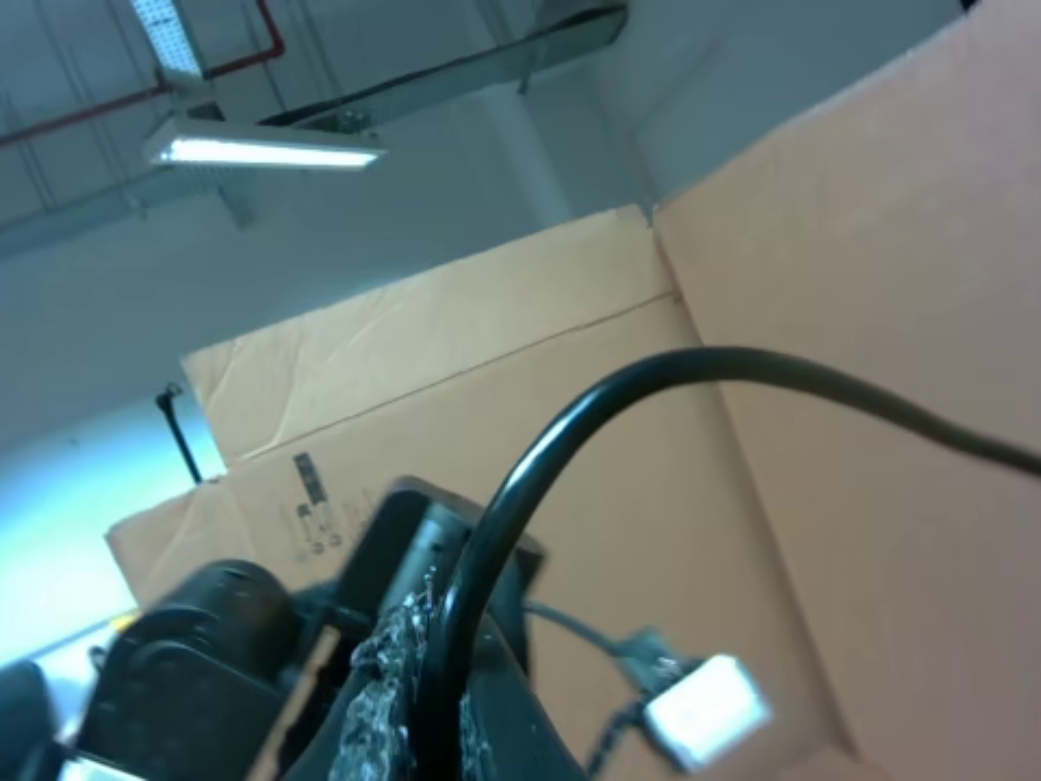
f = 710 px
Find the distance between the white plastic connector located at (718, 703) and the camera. 24.6 cm.
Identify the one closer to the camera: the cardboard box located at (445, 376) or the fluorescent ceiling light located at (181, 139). The cardboard box.
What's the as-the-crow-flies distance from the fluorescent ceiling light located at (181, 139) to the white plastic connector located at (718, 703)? 311.8 cm.
